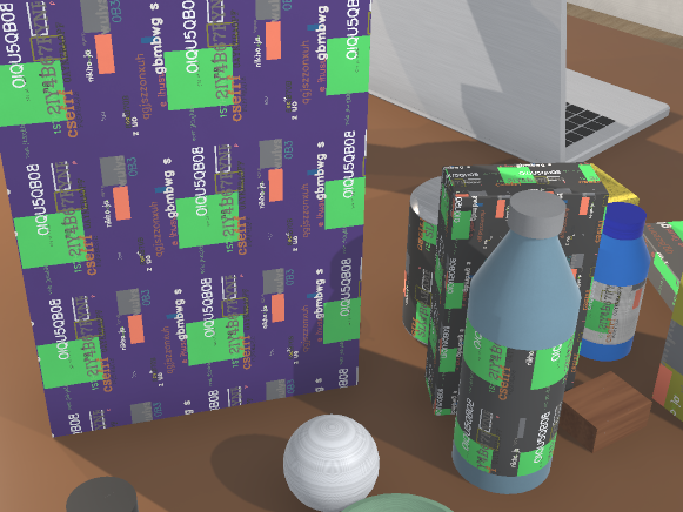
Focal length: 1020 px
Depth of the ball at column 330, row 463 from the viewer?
57.3 cm
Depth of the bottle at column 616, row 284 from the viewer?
69.6 cm
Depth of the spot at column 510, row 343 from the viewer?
56.0 cm
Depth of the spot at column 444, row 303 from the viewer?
63.0 cm
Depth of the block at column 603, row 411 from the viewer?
65.4 cm
